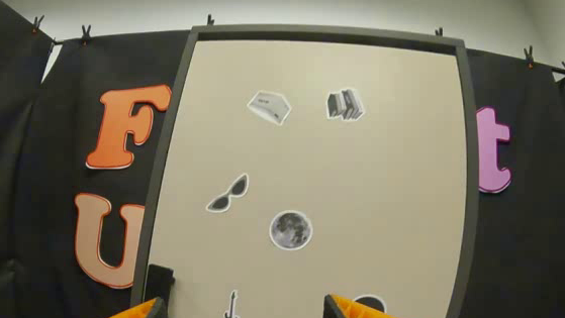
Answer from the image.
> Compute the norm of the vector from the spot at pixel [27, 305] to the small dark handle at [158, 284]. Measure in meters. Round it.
around 0.66m
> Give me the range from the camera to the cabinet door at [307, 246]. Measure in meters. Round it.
around 0.34m
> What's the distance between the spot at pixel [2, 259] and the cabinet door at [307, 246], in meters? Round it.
around 0.84m
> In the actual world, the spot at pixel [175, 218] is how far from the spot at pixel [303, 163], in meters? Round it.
around 0.16m
